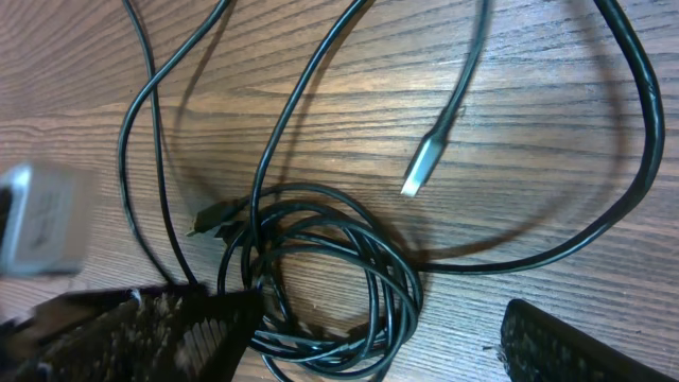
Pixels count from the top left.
### Would shifting the silver plug at pixel (424,168) to the left, in the camera's view, reduce its clearance from the blurred grey block at pixel (37,216)?
yes

### From the camera's view, the space between the blurred grey block at pixel (37,216) and the silver plug at pixel (424,168) lies on which side of the silver plug at pixel (424,168), left or right?
left

### Suppose a sound pulse were emitted from the camera. Which would it hit sooner, the blurred grey block at pixel (37,216) or the coil at pixel (319,270)?
the blurred grey block

